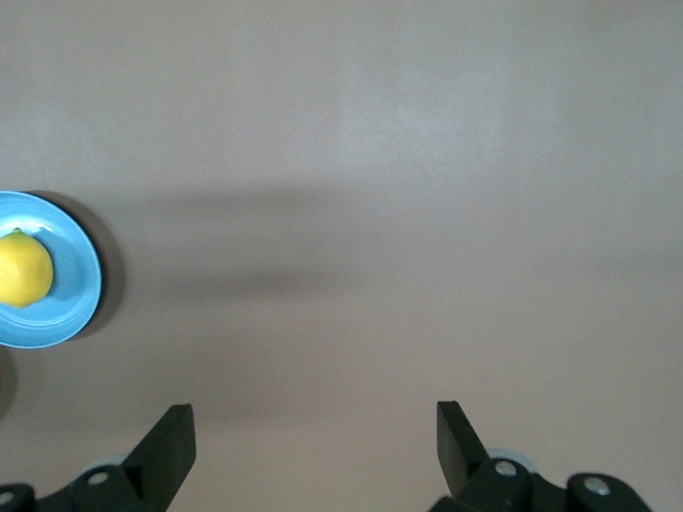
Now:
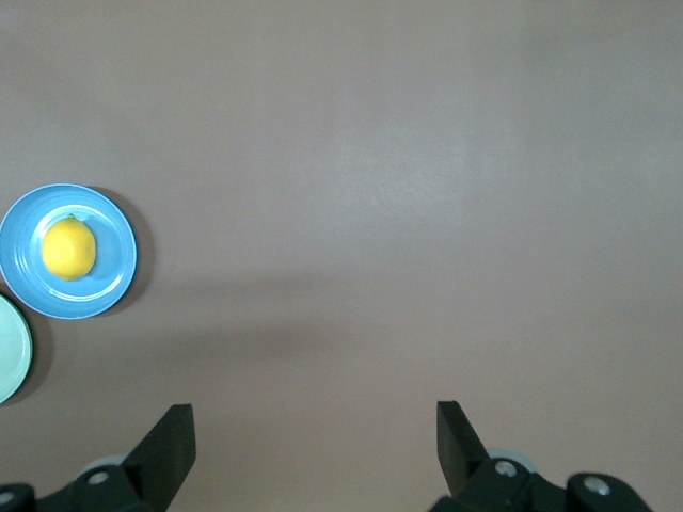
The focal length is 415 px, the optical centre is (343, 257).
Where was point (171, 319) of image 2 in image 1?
[150, 340]
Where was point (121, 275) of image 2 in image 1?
[87, 293]
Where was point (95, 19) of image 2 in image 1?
out of view
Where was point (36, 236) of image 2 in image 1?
out of view
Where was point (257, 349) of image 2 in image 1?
[252, 369]
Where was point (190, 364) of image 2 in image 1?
[177, 387]
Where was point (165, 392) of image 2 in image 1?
[152, 416]
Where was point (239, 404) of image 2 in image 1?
[235, 427]
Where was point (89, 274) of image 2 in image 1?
[48, 295]
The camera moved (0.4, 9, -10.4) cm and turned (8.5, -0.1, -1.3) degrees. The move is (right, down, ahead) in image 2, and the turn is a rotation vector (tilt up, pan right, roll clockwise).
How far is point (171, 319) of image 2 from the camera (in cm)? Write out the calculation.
In image 1: (150, 340)
Lens distortion: small
With the camera's turn undone = (150, 340) rotated by (-8.5, 0.1, 1.3) degrees = (140, 402)
Parallax in y = 402 - 319 = 83 px
Pixels from centre = 402 - 257 = 145 px
Depth = (focal length * move down - pixels from centre * move ahead) / parallax = (415 * 9 - 145 * (-10.4)) / 83 = (3735 - (-1508)) / 83 = 5243 / 83 = 63.2 cm
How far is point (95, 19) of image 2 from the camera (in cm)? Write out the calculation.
In image 1: out of view, so can't triangulate
Depth by eye ≈ 58.9 cm
